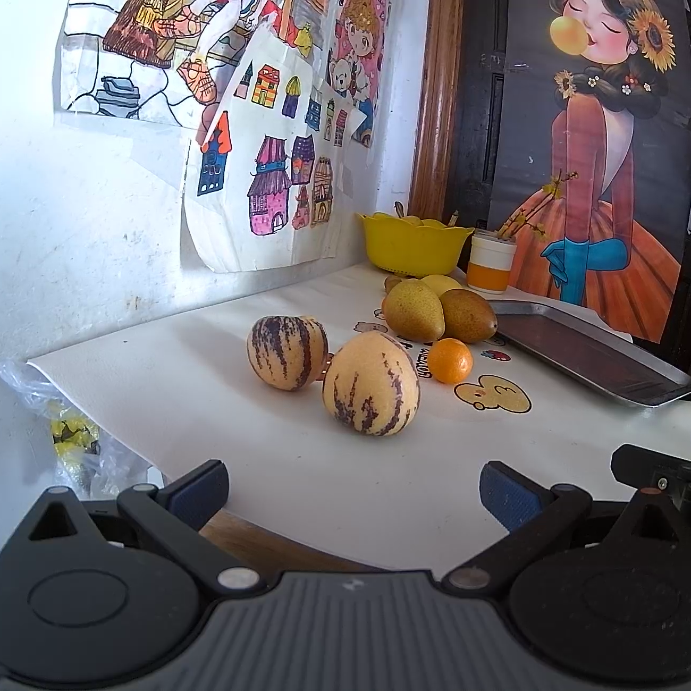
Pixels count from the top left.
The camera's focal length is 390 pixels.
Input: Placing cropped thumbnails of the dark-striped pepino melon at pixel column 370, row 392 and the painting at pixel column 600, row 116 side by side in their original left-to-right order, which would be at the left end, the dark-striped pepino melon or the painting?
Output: The dark-striped pepino melon
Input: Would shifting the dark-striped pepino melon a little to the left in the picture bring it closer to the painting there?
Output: No
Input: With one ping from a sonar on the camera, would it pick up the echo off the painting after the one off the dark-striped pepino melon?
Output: Yes
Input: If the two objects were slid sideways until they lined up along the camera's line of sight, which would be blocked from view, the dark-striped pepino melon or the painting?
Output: The painting
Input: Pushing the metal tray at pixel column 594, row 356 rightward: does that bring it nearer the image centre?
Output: No
